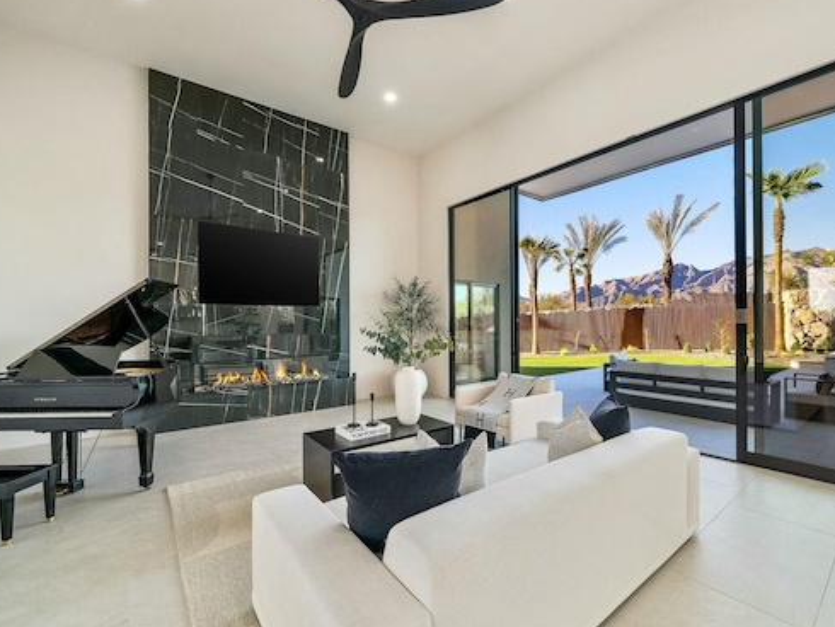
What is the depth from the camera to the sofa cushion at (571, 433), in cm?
197.4
